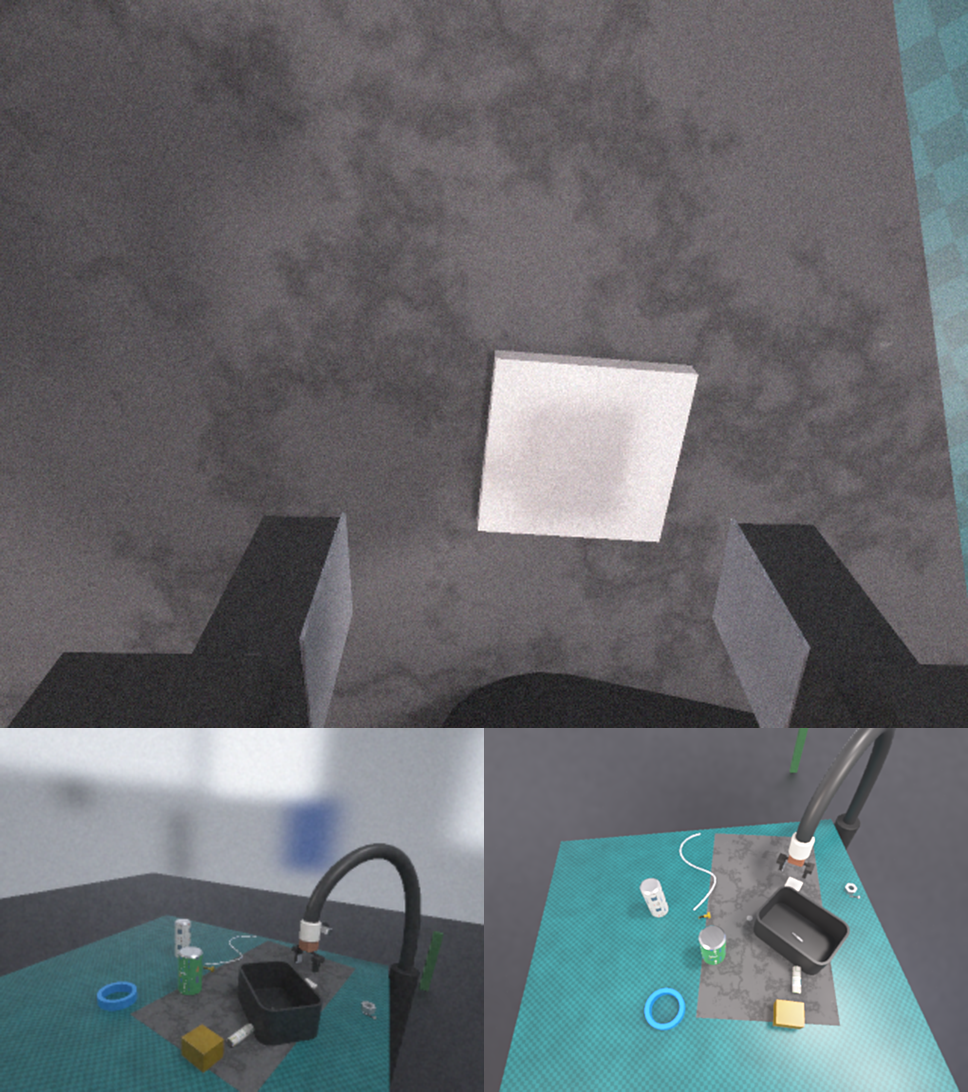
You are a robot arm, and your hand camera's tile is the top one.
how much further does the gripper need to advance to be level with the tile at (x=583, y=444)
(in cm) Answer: 4.9
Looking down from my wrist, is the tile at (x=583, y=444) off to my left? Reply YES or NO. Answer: NO
